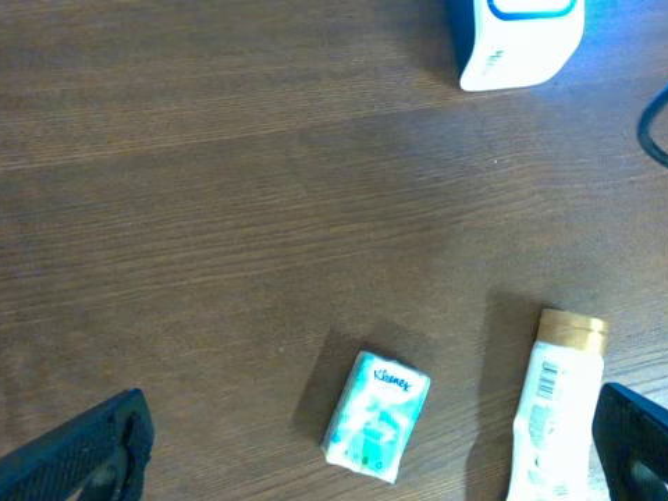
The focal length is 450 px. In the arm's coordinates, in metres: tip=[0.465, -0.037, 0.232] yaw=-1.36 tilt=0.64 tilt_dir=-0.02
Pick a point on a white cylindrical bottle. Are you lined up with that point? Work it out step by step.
White cylindrical bottle: at (564, 375)
Going straight down, the gripper lands at: (317, 349)
Error right in the image ≈ 0.177 m
Error up in the image ≈ -0.017 m
Image right, in the arm's axes = (cos(yaw), sin(yaw)) = (cos(-1.36), sin(-1.36)) = (0.209, -0.978)
Image up, in the arm's axes = (-sin(yaw), cos(yaw)) = (0.978, 0.209)
Move = error right × image right + error up × image up = 0.177 × (0.209, -0.978) + (-0.017) × (0.978, 0.209) = (0.020, -0.177) m
Goal = tip + move = (0.465, -0.037) + (0.020, -0.177) = (0.485, -0.214) m
Distance to move = √(0.020² + (-0.177)²) = 0.178 m
Lined up (within 0.02 m)? 0.178 ≥ 0.02, so no
